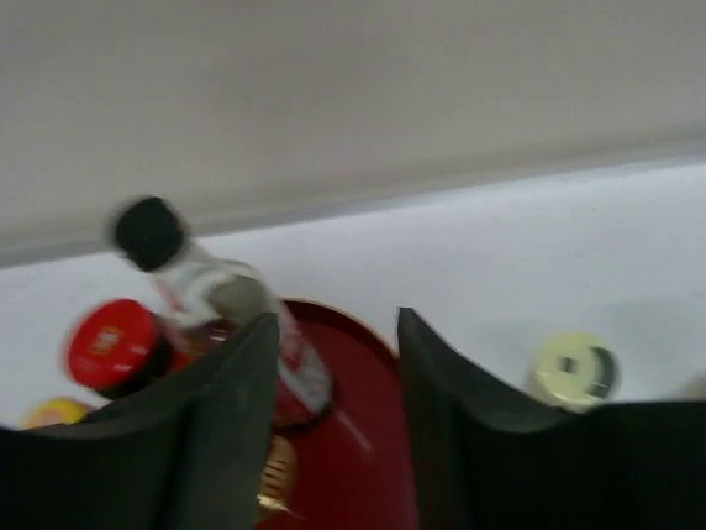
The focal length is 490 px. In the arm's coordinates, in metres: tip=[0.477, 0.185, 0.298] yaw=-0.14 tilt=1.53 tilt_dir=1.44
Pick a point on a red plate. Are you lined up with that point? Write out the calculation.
Red plate: at (349, 500)
Spot straight below the gripper: (427, 500)
Gap right in the image: about -0.058 m
Gap up in the image: about 0.003 m
Image right, in the arm's axes = (cos(yaw), sin(yaw)) = (cos(-0.14), sin(-0.14)) = (0.990, -0.140)
Image up, in the arm's axes = (-sin(yaw), cos(yaw)) = (0.140, 0.990)
Move = gap right * image right + gap up * image up = -0.058 * (0.990, -0.140) + 0.003 * (0.140, 0.990) = (-0.057, 0.011) m
Goal = tip + move = (0.477, 0.185) + (-0.057, 0.011) = (0.420, 0.196) m
Distance to move = sqrt((-0.057)^2 + 0.011^2) = 0.058 m
Lined up (within 0.02 m)? 0.058 >= 0.02, so no
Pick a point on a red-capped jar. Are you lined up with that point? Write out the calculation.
Red-capped jar: at (120, 351)
Spot straight below the gripper: (427, 500)
Gap right in the image: about -0.184 m
Gap up in the image: about 0.074 m
Image right, in the arm's axes = (cos(yaw), sin(yaw)) = (cos(-0.14), sin(-0.14)) = (0.990, -0.140)
Image up, in the arm's axes = (-sin(yaw), cos(yaw)) = (0.140, 0.990)
Move = gap right * image right + gap up * image up = -0.184 * (0.990, -0.140) + 0.074 * (0.140, 0.990) = (-0.172, 0.099) m
Goal = tip + move = (0.477, 0.185) + (-0.172, 0.099) = (0.305, 0.284) m
Distance to move = sqrt((-0.172)^2 + 0.099^2) = 0.198 m
Lined up (within 0.02 m)? 0.198 >= 0.02, so no
